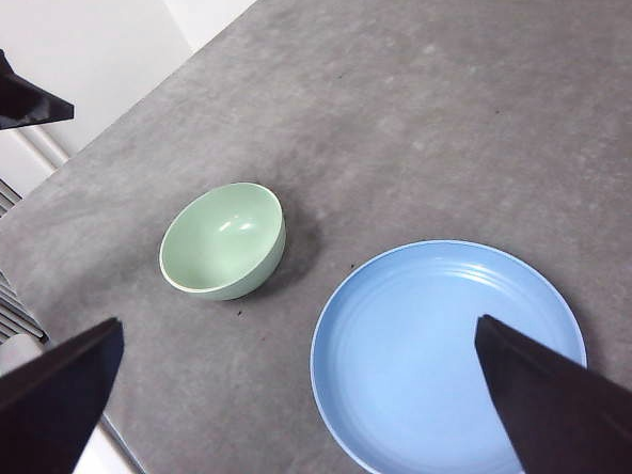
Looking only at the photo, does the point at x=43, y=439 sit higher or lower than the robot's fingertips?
lower
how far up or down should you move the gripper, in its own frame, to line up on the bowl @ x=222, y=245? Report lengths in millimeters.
160 mm down
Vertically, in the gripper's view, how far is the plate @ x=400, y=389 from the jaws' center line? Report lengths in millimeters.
191 mm down
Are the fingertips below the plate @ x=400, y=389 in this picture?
no
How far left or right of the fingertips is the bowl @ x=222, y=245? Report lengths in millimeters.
88 mm left
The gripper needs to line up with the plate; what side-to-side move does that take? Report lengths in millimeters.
79 mm right
